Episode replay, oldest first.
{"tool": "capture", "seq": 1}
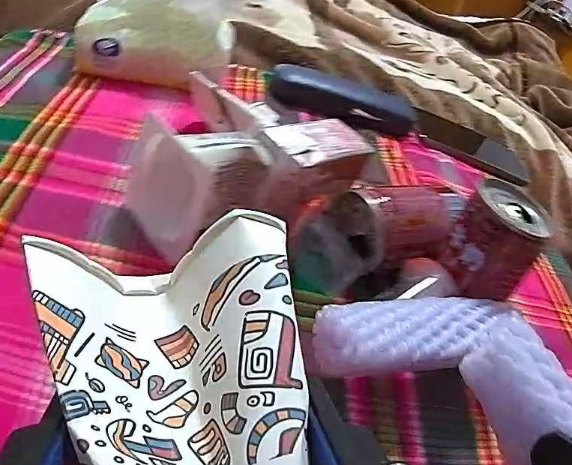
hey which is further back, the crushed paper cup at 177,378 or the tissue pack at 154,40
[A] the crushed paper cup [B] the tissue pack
[B] the tissue pack
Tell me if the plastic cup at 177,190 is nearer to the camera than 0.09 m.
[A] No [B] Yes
[A] No
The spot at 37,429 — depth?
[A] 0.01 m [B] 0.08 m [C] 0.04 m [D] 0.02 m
[B] 0.08 m
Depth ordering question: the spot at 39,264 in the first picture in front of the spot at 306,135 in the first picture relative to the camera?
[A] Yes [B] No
[A] Yes
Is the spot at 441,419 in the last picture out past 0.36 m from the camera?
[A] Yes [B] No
[B] No
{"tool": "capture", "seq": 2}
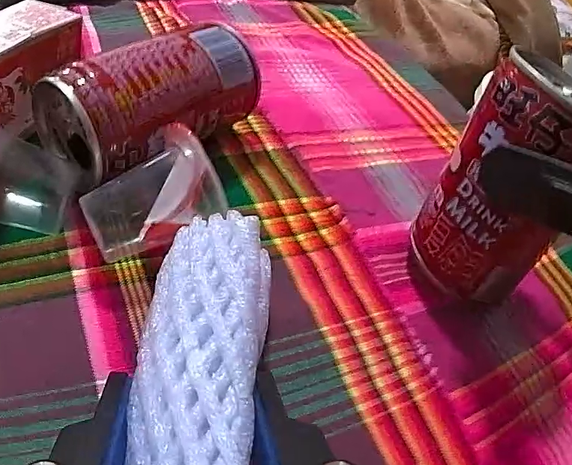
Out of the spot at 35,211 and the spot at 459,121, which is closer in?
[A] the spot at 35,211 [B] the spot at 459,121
[A] the spot at 35,211
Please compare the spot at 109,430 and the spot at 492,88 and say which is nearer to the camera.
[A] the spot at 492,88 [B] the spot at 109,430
[B] the spot at 109,430
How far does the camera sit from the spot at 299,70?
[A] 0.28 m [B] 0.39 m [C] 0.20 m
[A] 0.28 m
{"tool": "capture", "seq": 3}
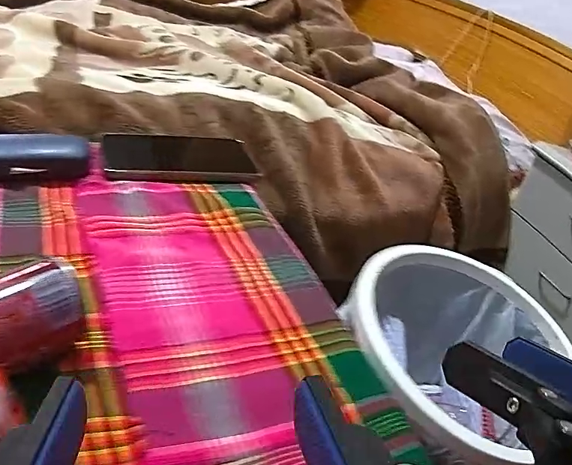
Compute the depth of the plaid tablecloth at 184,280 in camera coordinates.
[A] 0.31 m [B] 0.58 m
[A] 0.31 m
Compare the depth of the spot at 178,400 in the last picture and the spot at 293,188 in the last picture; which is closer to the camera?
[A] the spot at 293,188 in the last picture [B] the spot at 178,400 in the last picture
[B] the spot at 178,400 in the last picture
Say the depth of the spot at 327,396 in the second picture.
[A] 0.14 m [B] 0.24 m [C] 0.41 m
[A] 0.14 m
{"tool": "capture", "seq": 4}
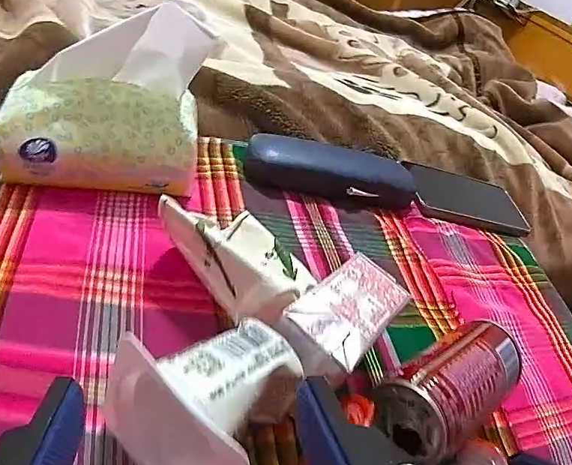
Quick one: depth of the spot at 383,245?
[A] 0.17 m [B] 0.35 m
[B] 0.35 m
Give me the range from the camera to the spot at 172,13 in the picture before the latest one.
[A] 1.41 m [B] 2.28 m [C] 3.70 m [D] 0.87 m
[A] 1.41 m
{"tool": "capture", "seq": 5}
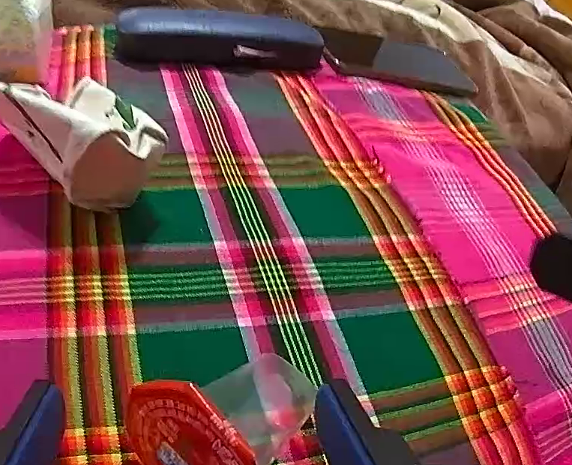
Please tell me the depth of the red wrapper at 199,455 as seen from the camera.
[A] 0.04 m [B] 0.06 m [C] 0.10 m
[C] 0.10 m
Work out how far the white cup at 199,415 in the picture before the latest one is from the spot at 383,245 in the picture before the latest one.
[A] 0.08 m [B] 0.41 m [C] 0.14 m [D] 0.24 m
[D] 0.24 m
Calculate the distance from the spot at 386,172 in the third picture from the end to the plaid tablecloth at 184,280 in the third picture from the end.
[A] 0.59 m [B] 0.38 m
[A] 0.59 m
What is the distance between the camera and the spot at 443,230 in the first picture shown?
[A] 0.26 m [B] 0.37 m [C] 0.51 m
[A] 0.26 m
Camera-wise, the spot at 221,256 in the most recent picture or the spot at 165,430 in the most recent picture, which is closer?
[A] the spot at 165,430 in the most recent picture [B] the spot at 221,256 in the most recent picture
[A] the spot at 165,430 in the most recent picture
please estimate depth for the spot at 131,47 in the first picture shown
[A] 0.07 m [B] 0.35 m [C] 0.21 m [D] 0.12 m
[B] 0.35 m
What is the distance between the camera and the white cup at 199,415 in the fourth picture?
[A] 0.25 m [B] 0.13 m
[B] 0.13 m
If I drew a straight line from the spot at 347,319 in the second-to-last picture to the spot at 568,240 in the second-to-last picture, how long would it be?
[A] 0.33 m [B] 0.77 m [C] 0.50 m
[B] 0.77 m
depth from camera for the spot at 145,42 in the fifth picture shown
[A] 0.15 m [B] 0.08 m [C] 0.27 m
[C] 0.27 m
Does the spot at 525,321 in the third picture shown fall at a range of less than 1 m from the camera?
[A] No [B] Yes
[B] Yes
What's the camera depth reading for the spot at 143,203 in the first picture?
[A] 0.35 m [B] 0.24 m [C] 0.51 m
[B] 0.24 m
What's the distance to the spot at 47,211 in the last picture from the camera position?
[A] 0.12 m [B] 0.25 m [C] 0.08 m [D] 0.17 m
[D] 0.17 m
